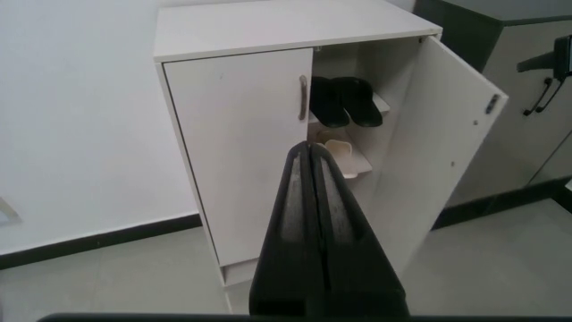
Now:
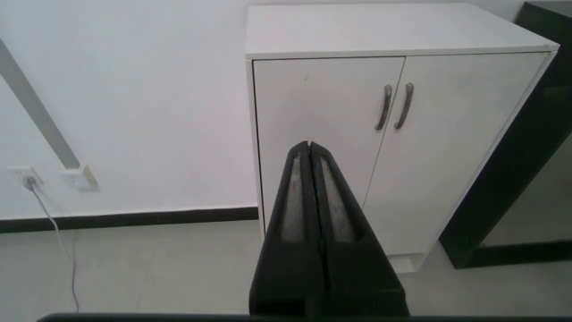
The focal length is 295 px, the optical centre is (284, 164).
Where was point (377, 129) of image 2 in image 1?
[300, 119]
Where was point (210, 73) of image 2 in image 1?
[130, 82]
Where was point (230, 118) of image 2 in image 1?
[160, 126]
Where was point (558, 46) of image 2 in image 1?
[441, 29]
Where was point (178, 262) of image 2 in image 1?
[127, 284]
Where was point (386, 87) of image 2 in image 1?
[301, 77]
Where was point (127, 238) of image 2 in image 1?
[65, 269]
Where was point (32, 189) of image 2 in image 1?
out of view
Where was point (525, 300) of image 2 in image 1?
[458, 257]
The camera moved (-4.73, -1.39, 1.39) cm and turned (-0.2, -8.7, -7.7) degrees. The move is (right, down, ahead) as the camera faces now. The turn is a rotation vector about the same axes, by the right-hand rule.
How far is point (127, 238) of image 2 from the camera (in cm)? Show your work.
Same point in image 1: (65, 269)
Lens distortion: small
Without the rotation = (65, 269) rotated by (0.2, 8.7, 7.7) degrees = (118, 233)
Shift in x = 118 - 127 = -9 px, too small to triangulate
Depth by eye ≈ 111.9 cm
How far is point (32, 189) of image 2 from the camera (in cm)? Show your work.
Same point in image 1: out of view, so can't triangulate
Depth by eye ≈ 98.9 cm
